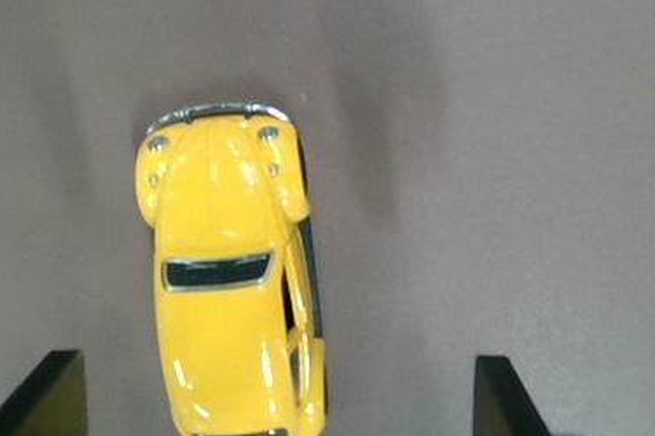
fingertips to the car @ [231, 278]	2.7 cm
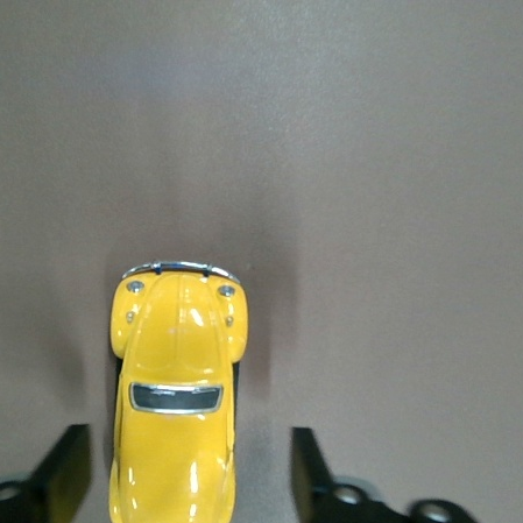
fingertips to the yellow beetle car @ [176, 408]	3.3 cm
